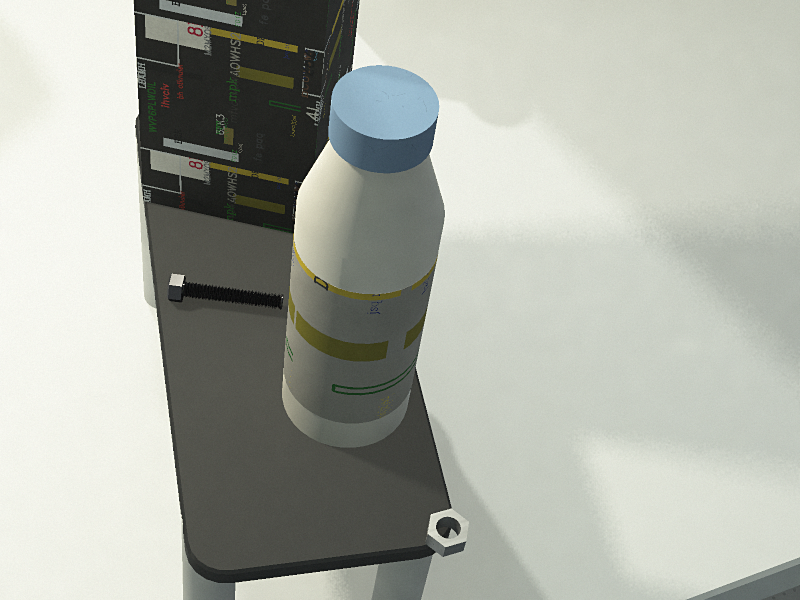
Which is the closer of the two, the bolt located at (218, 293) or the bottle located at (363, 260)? the bottle
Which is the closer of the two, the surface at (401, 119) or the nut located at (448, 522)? the surface at (401, 119)
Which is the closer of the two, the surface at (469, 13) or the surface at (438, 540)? the surface at (438, 540)
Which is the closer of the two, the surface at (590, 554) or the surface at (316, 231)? the surface at (316, 231)
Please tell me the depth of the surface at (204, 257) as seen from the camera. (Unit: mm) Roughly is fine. about 525 mm
